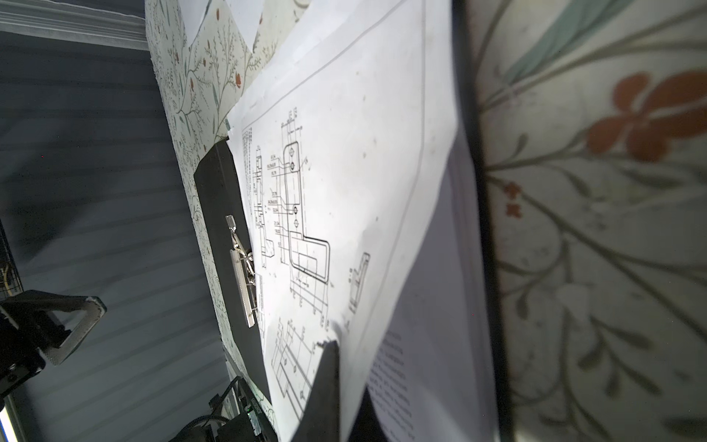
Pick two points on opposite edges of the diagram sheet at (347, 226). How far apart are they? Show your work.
Physical size ≈ 11.7 cm
Edge pixels: (337, 28), (357, 409)
Apparent size = √((357 - 337)² + (409 - 28)²) = 382 px
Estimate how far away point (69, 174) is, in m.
0.518
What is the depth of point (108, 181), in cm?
55.4
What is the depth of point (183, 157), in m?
0.502
